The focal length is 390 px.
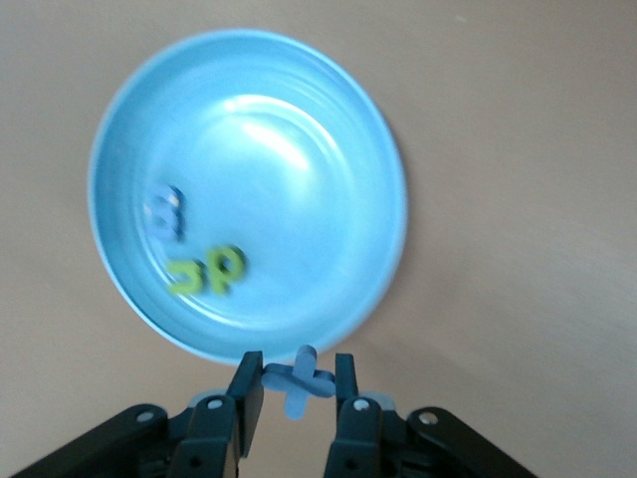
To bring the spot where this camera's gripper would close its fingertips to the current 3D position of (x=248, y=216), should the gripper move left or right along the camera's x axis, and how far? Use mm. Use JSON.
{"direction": "left", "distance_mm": 38}

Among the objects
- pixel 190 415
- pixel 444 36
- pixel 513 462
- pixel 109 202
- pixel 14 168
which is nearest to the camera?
pixel 513 462

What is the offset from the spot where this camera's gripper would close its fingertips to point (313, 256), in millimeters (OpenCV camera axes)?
(5, -54, 84)

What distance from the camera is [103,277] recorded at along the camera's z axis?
0.936 feet

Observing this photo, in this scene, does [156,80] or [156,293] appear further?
[156,293]

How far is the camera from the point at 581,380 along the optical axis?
9.17 inches

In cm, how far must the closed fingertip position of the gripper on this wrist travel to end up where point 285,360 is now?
8.0

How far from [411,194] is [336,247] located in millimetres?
56

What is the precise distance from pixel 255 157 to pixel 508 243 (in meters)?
0.165

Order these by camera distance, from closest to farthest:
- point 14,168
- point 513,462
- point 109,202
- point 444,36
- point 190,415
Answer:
point 513,462
point 190,415
point 444,36
point 109,202
point 14,168

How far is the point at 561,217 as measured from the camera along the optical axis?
0.222 metres

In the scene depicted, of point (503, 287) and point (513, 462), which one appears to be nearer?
point (513, 462)

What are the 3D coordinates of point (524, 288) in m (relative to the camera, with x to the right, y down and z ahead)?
(0.122, 0.027, 0.232)

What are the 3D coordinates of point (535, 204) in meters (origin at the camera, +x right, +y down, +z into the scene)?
(0.125, -0.023, 0.224)

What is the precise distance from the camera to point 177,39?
0.250 metres

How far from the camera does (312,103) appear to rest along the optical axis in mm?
231

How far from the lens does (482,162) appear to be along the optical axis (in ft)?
0.742

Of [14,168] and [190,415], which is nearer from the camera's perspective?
[190,415]

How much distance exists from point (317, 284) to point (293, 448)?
0.410ft

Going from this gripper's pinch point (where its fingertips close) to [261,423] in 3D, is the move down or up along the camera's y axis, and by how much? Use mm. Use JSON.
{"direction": "down", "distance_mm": 68}

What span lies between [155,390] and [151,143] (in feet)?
0.597

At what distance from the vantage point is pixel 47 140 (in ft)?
0.912

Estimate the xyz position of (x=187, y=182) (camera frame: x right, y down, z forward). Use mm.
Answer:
(-90, -40, 258)

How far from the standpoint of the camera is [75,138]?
27.4 centimetres

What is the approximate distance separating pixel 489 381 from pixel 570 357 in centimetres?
5.0

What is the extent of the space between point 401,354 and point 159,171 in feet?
0.659

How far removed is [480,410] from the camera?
24.7 centimetres
